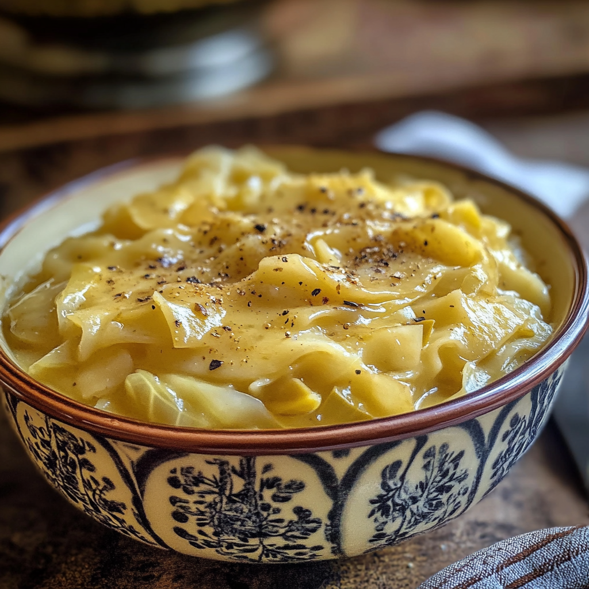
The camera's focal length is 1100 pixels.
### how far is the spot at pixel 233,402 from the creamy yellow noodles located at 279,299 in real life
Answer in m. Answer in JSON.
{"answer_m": 0.038}

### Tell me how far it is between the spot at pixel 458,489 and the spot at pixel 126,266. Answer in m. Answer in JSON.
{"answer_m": 0.122}

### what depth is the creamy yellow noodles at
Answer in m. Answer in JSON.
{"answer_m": 0.304}

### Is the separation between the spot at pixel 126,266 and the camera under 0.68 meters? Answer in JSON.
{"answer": true}

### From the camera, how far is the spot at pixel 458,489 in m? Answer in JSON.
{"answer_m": 0.284}

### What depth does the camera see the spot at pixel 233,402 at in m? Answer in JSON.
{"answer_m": 0.279}

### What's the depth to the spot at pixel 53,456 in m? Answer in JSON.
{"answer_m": 0.288}

